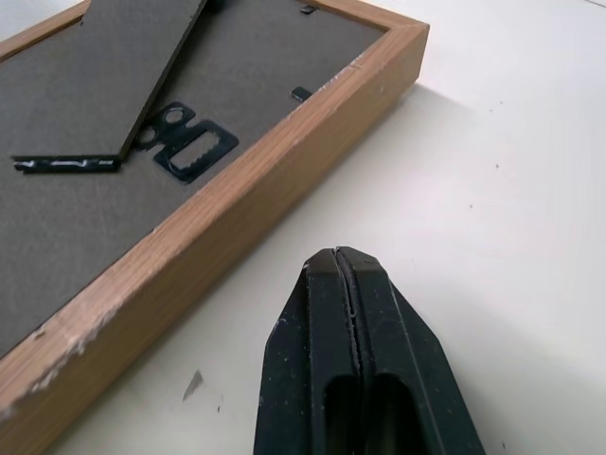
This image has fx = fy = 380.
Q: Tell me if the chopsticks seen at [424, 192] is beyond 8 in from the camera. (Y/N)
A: no chopsticks in this image
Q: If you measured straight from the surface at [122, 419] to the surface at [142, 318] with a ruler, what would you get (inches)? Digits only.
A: 1.1
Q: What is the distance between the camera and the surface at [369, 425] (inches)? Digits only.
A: 2.3
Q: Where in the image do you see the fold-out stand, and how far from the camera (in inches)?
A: [105, 85], 5.2 in
